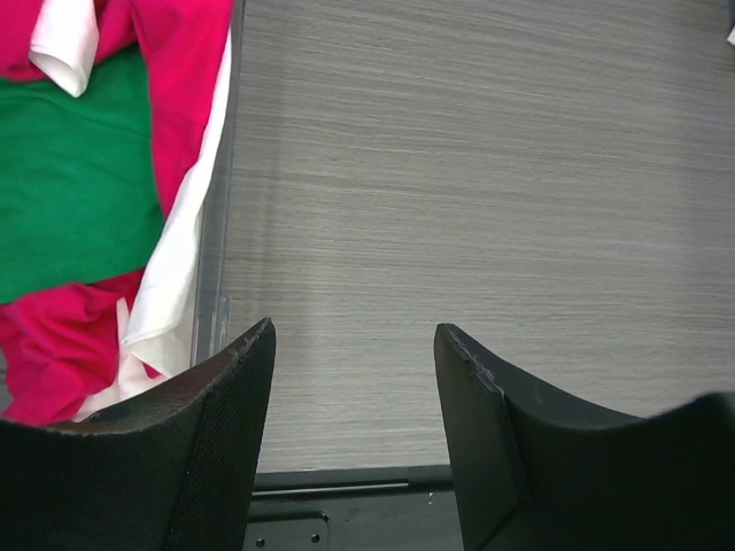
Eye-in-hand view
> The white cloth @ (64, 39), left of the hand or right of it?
Left.
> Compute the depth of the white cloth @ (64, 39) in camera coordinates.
9.9 in.
